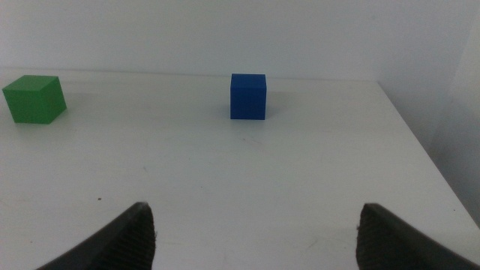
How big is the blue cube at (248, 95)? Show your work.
Physical size ≈ 6.6 cm
Opposite edges: (248, 74), (248, 118)
Size in pixels = 118 - 74 = 44 px
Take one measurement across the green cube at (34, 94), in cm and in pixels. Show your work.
Physical size ≈ 6.8 cm
Opposite edges: (34, 76), (34, 122)
Size in pixels = 122 - 76 = 46 px
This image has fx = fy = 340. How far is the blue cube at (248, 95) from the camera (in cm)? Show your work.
Depth = focal length * physical size / size in pixels = 340 * 6.6 / 44 = 51.0 cm
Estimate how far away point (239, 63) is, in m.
0.632
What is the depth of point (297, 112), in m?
0.520
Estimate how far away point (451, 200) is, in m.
0.352
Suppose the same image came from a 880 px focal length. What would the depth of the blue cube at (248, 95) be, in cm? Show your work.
Depth = focal length * physical size / size in pixels = 880 * 6.6 / 44 = 132.0 cm
